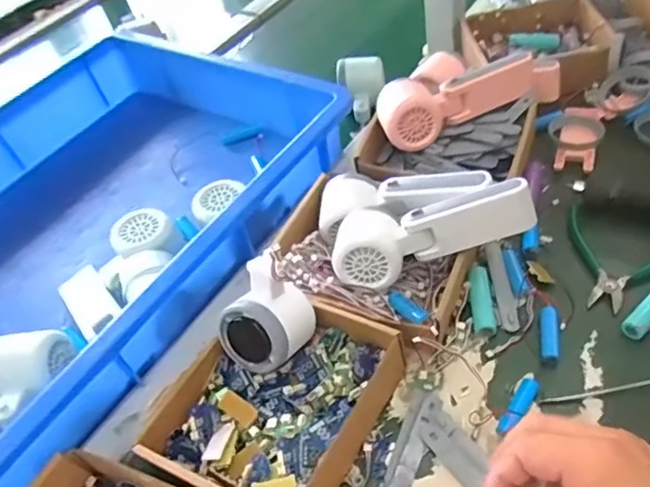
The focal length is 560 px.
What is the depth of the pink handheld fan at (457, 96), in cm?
59.0
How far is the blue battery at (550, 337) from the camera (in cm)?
46.1
